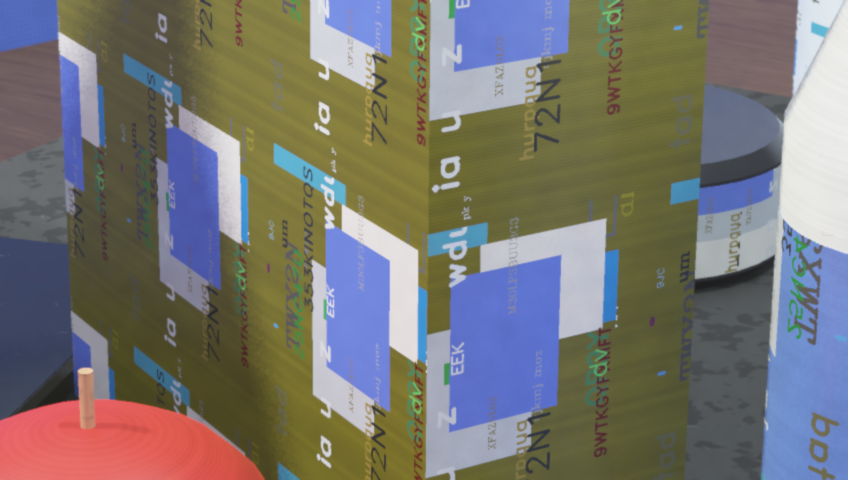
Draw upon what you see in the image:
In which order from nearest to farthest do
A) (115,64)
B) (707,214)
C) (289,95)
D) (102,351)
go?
(289,95) < (115,64) < (102,351) < (707,214)

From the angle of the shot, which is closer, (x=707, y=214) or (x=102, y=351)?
(x=102, y=351)

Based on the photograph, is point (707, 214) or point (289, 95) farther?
point (707, 214)

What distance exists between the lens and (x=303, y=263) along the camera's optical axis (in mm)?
477

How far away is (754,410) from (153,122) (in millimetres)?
162

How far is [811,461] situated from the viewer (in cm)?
43.5

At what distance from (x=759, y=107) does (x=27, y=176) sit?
21.4cm

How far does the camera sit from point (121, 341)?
562mm

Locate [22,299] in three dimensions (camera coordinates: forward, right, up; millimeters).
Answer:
(628, -100, -15)

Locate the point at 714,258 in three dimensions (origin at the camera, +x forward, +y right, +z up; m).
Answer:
(0.653, 0.075, -0.005)

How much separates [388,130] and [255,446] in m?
0.10

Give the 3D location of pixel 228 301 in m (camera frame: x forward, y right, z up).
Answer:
(0.509, -0.040, -0.012)

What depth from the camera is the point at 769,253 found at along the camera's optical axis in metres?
0.67

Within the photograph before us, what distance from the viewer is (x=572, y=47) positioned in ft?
1.44

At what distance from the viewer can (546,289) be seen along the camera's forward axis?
0.45 metres

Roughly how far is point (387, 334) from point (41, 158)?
32.0 centimetres

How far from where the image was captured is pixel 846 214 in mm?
416

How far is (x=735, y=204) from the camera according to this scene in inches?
25.63

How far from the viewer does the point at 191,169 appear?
51.3 cm

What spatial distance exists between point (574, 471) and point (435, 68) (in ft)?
0.29

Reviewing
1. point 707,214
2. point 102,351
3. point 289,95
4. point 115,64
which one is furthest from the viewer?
point 707,214

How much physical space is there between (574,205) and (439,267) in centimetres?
2.9
